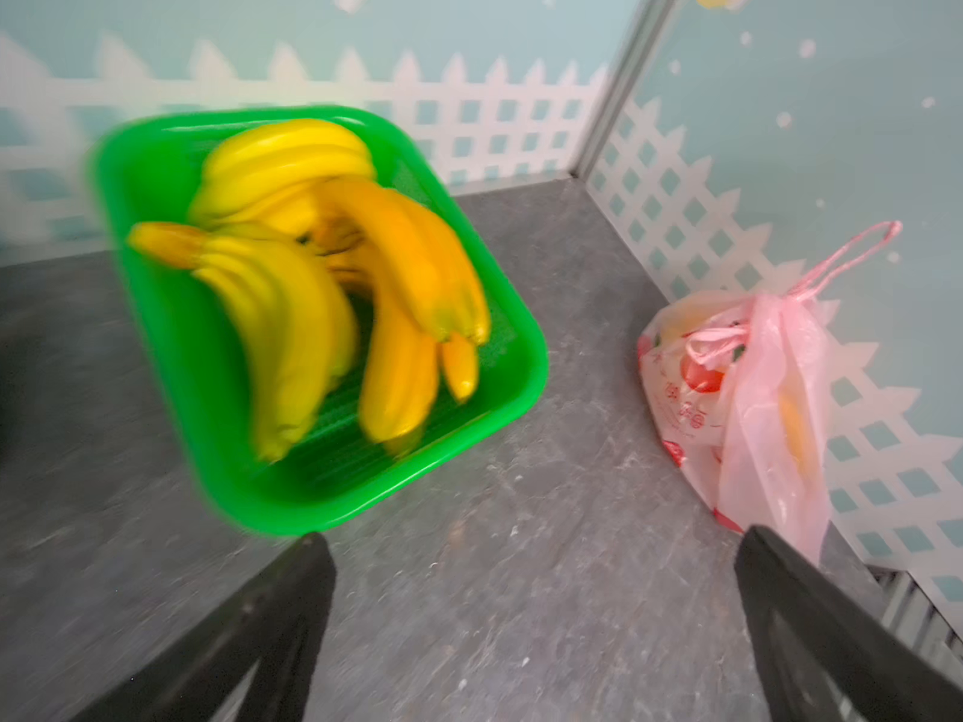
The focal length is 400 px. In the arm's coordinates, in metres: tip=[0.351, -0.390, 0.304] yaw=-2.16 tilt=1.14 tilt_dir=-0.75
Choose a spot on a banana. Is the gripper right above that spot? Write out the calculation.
Banana: pixel (308, 131)
Spot straight below the gripper: (413, 646)
Gap right in the picture: about -0.171 m
Gap up in the picture: about 0.362 m
Picture right, in the arm's axes = (cos(yaw), sin(yaw)) = (cos(-2.16), sin(-2.16)) = (-0.556, -0.831)
Picture up, in the arm's axes = (-sin(yaw), cos(yaw)) = (0.831, -0.556)
Move = gap right * picture right + gap up * picture up = -0.171 * (-0.556, -0.831) + 0.362 * (0.831, -0.556) = (0.396, -0.059) m
New position = tip + move = (0.351, -0.390) + (0.396, -0.059) = (0.747, -0.449) m
Distance to move = sqrt(0.396^2 + (-0.059)^2) = 0.400 m
Lined up (within 0.02 m)? 0.400 >= 0.02, so no
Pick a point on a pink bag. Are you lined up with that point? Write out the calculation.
Pink bag: pixel (733, 352)
Spot straight below the gripper: (413, 646)
Gap right in the picture: about 0.251 m
Gap up in the picture: about 0.215 m
Picture right, in the arm's axes = (cos(yaw), sin(yaw)) = (cos(-2.16), sin(-2.16)) = (-0.556, -0.831)
Picture up, in the arm's axes = (-sin(yaw), cos(yaw)) = (0.831, -0.556)
Move = gap right * picture right + gap up * picture up = 0.251 * (-0.556, -0.831) + 0.215 * (0.831, -0.556) = (0.039, -0.328) m
New position = tip + move = (0.351, -0.390) + (0.039, -0.328) = (0.390, -0.718) m
Distance to move = sqrt(0.039^2 + (-0.328)^2) = 0.330 m
Lined up (within 0.02 m)? 0.330 >= 0.02, so no
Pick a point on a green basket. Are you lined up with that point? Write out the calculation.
Green basket: pixel (196, 374)
Spot straight below the gripper: (413, 646)
Gap right in the picture: about -0.178 m
Gap up in the picture: about 0.138 m
Picture right, in the arm's axes = (cos(yaw), sin(yaw)) = (cos(-2.16), sin(-2.16)) = (-0.556, -0.831)
Picture up, in the arm's axes = (-sin(yaw), cos(yaw)) = (0.831, -0.556)
Move = gap right * picture right + gap up * picture up = -0.178 * (-0.556, -0.831) + 0.138 * (0.831, -0.556) = (0.214, 0.071) m
New position = tip + move = (0.351, -0.390) + (0.214, 0.071) = (0.565, -0.319) m
Distance to move = sqrt(0.214^2 + 0.071^2) = 0.225 m
Lined up (within 0.02 m)? 0.225 >= 0.02, so no
